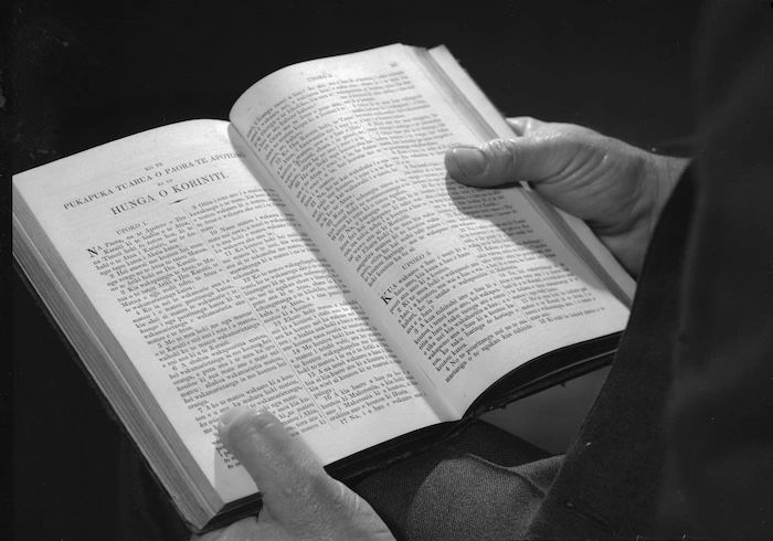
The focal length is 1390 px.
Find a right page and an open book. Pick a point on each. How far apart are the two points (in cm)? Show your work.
Right page: at (422, 218), depth ≈ 68.1 cm
Open book: at (314, 271), depth ≈ 66.3 cm
Difference across the image ≈ 5.8 cm
Depth difference = 68.1 − 66.3 = 1.8 cm
Straight-line distance = √(difference across the image² + depth difference²) = √(5.8² + 1.8²) = 6.1 cm
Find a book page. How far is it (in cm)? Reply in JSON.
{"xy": [213, 299], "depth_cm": 63.9}
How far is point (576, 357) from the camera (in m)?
0.679
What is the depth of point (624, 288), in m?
0.719
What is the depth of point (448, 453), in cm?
65.8
